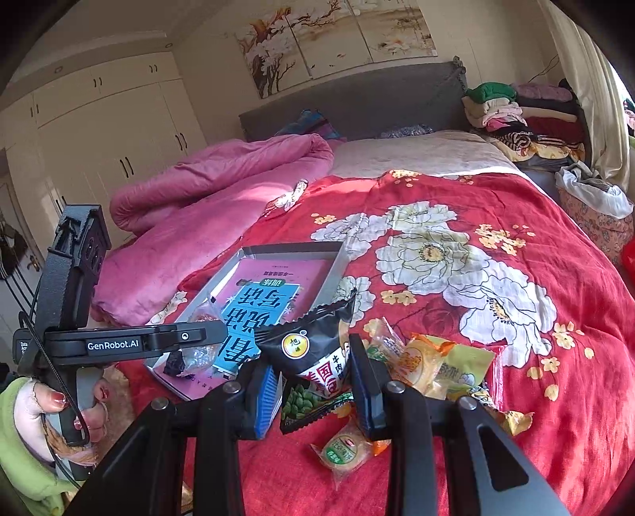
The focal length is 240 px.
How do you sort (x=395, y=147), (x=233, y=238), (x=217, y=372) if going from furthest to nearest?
(x=395, y=147), (x=233, y=238), (x=217, y=372)

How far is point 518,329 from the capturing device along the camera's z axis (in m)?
0.18

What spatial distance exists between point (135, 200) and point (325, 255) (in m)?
0.79

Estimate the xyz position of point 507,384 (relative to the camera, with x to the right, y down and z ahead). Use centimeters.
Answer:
(17.5, 9.7, 15.4)

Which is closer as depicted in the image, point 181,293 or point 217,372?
point 217,372

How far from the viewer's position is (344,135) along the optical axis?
5.938 feet

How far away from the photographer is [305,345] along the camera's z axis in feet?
0.31

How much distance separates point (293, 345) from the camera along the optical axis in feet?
0.30

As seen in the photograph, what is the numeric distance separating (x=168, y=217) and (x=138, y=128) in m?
2.16

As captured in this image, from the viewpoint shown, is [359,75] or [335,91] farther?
[335,91]

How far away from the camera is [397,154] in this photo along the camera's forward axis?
0.96 metres

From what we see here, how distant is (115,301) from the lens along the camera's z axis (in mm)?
383

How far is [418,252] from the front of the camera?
339 mm

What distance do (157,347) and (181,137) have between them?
118.17 inches

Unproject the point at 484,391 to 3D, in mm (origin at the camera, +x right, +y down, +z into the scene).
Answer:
(129, 86, 137)

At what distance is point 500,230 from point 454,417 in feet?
1.29

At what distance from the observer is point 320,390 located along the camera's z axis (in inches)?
3.81

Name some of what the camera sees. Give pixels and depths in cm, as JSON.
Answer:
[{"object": "pink quilt", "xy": [206, 199], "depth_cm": 74.9}, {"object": "green bean packet", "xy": [310, 401], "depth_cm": 9.8}, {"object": "black snack packet", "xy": [314, 349], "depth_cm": 9.5}, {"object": "round pastry packet", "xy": [345, 453], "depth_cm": 15.1}]
